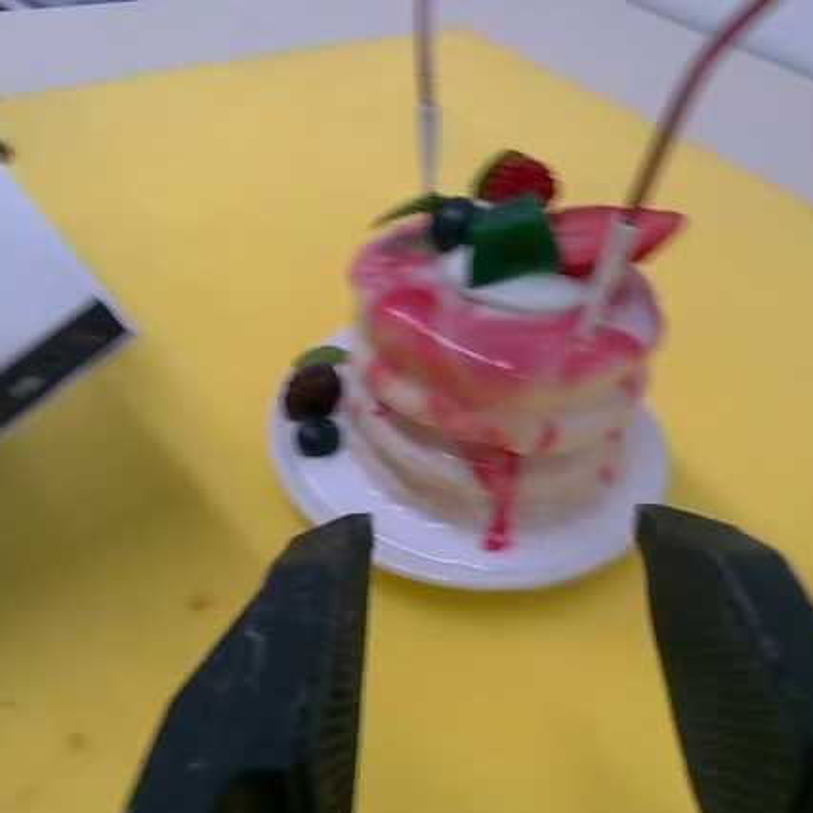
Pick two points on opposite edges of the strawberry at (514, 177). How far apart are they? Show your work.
Real size ~ 2.0 cm
Edge pixels: (480, 175), (554, 180)
Size in pixels = sqrt((554 - 480)**2 + (180 - 175)**2) = 74 px
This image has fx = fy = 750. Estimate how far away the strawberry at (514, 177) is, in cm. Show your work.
Distance from the camera = focal length * real size / size in pixels = 750 * 2.0 / 74 = 20.3 cm
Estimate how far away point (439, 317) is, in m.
0.180
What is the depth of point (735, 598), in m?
0.071
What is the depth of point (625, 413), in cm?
19.9
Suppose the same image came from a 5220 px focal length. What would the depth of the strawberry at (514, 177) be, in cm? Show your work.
Distance from the camera = focal length * real size / size in pixels = 5220 * 2.0 / 74 = 141.1 cm
